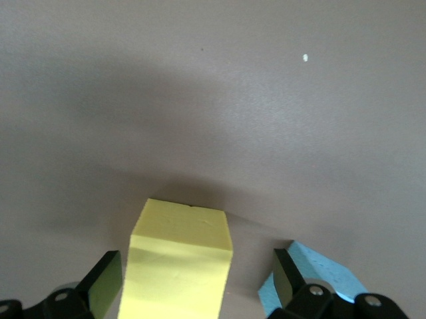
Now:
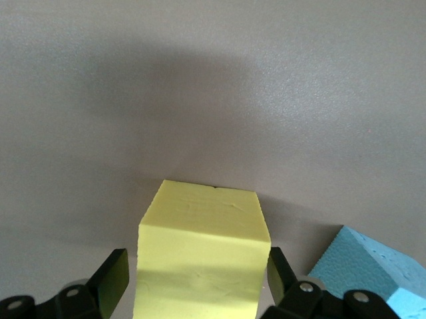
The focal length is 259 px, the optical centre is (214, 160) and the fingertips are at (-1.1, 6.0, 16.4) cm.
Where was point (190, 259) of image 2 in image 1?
[169, 264]
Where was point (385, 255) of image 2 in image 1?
[323, 264]
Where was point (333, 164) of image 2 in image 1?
[286, 190]
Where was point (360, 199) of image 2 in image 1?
[306, 219]
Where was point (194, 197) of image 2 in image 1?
[174, 214]
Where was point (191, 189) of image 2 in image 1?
[171, 207]
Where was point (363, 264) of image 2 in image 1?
[305, 271]
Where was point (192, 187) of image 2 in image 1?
[172, 205]
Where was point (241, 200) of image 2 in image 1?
[211, 217]
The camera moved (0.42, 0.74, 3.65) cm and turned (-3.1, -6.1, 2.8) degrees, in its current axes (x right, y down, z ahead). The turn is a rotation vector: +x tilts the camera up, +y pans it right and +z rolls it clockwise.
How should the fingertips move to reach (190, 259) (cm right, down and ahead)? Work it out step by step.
Same point in image 1: (169, 264)
Lens distortion: small
With the camera's turn undone = (169, 264) rotated by (3.1, 6.1, -2.8) degrees = (202, 248)
Disparity in x = 202 − 190 = 12 px
Pixels from centre = 202 − 214 = -12 px
Depth = (focal length × move right − pixels from centre × move ahead) ÷ disparity = (259 × 0.42 − (-12) × 3.65) ÷ 12 = (108.78 − (-43.8)) ÷ 12 = 152.58 ÷ 12 = 12.7 cm
Right of the camera = (x − centre x) × depth ÷ focal length = (190 − 214) × 12.7 ÷ 259 = -1.2 cm
Down from the camera = (y − centre y) × depth ÷ focal length = (259 − 160) × 12.7 ÷ 259 = 4.9 cm
From the fingertips = (right, down, depth) − fingertips = (-1.2, 4.9, 12.7) − (-1.1, 6.0, 16.4) = (-0.1, -1.1, -3.7) cm
Would the fingertips close on that exact spot? maybe
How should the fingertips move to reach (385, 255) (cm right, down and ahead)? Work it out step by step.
Same point in image 1: (323, 264)
Lens distortion: small
With the camera's turn undone = (323, 264) rotated by (3.1, 6.1, -2.8) degrees = (359, 247)
Disparity in x = 359 − 385 = -26 px
Pixels from centre = 359 − 214 = 145 px
Depth = (focal length × move right − pixels from centre × move ahead) ÷ disparity = (259 × 0.42 − 145 × 3.65) ÷ (-26) = (108.78 − 529.25) ÷ (-26) = -420.47 ÷ (-26) = 16.2 cm
Right of the camera = (x − centre x) × depth ÷ focal length = (385 − 214) × 16.2 ÷ 259 = 10.7 cm
Down from the camera = (y − centre y) × depth ÷ focal length = (255 − 160) × 16.2 ÷ 259 = 5.9 cm
From the fingertips = (right, down, depth) − fingertips = (10.7, 5.9, 16.2) − (-1.1, 6.0, 16.4) = (11.8, -0.1, -0.2) cm
Would the fingertips close on that exact spot? no
